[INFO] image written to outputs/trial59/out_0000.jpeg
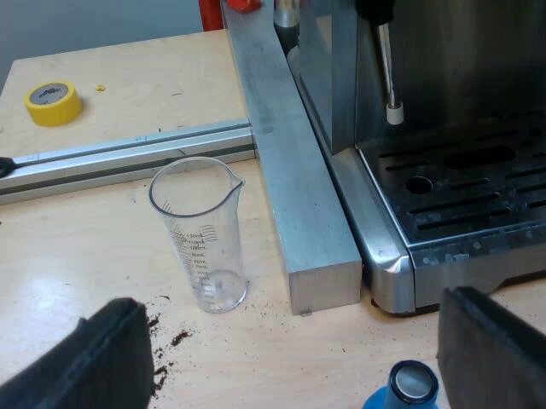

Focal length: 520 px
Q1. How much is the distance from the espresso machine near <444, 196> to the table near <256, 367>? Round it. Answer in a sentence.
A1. The table near <256, 367> lies at a distance from the espresso machine near <444, 196> of about 0.18 meters.

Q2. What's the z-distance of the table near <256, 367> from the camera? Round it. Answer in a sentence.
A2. Judging by eye, the table near <256, 367> is 0.35 meters from the camera.

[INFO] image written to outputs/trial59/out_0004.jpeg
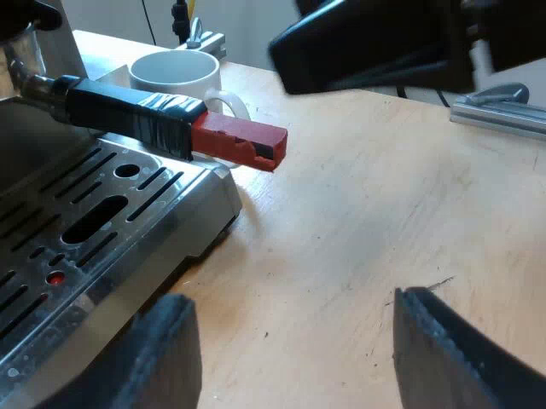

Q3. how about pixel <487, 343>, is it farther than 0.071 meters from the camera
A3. Yep

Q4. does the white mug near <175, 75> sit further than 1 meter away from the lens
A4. Nope

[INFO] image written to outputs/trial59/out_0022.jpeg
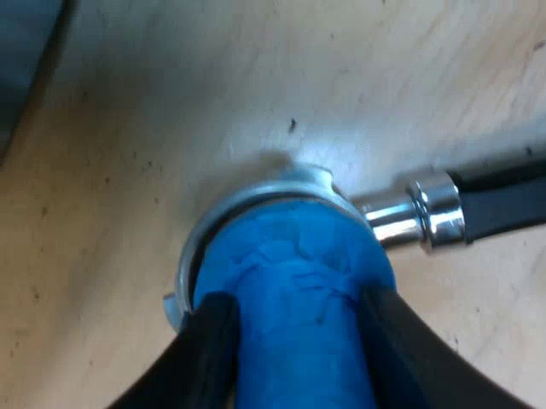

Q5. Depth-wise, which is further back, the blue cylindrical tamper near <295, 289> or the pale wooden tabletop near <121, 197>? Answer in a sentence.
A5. As for the blue cylindrical tamper near <295, 289> and the pale wooden tabletop near <121, 197>, the farther away is the pale wooden tabletop.

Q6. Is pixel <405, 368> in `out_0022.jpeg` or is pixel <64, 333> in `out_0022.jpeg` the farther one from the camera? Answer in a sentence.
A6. Of pixel <405, 368> in `out_0022.jpeg` and pixel <64, 333> in `out_0022.jpeg`, the one sitting further away is pixel <64, 333> in `out_0022.jpeg`.

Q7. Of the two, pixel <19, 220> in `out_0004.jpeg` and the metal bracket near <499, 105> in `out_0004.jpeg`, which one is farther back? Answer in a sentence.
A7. From the camera's viewpoint, the farther of pixel <19, 220> in `out_0004.jpeg` and the metal bracket near <499, 105> in `out_0004.jpeg` is the metal bracket near <499, 105> in `out_0004.jpeg`.

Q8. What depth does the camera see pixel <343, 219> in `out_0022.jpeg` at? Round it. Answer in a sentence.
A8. Judging by eye, pixel <343, 219> in `out_0022.jpeg` is 0.11 meters from the camera.

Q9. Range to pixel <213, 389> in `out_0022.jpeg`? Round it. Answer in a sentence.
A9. The scene depth at pixel <213, 389> in `out_0022.jpeg` is 0.08 meters.

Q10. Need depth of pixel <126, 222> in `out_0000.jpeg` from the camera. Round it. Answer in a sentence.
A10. Looking through the camera, pixel <126, 222> in `out_0000.jpeg` is about 0.46 meters away.

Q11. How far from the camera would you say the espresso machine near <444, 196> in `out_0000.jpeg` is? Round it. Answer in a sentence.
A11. Relative to the camera, the espresso machine near <444, 196> in `out_0000.jpeg` sits at a depth of 0.37 meters.

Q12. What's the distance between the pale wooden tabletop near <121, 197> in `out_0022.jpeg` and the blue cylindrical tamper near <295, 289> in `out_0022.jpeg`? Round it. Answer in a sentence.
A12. The actual distance between the pale wooden tabletop near <121, 197> in `out_0022.jpeg` and the blue cylindrical tamper near <295, 289> in `out_0022.jpeg` is close to 0.10 meters.

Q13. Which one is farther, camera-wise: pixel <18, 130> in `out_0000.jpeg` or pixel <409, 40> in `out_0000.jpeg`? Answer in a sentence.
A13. Between pixel <18, 130> in `out_0000.jpeg` and pixel <409, 40> in `out_0000.jpeg`, the more distant from the lens is pixel <18, 130> in `out_0000.jpeg`.

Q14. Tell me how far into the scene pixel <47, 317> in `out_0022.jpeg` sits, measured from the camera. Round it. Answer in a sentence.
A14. The distance from the camera to pixel <47, 317> in `out_0022.jpeg` is 0.18 meters.

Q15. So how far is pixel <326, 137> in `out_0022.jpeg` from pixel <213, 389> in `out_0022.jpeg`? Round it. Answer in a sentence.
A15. The actual distance between pixel <326, 137> in `out_0022.jpeg` and pixel <213, 389> in `out_0022.jpeg` is close to 0.12 meters.

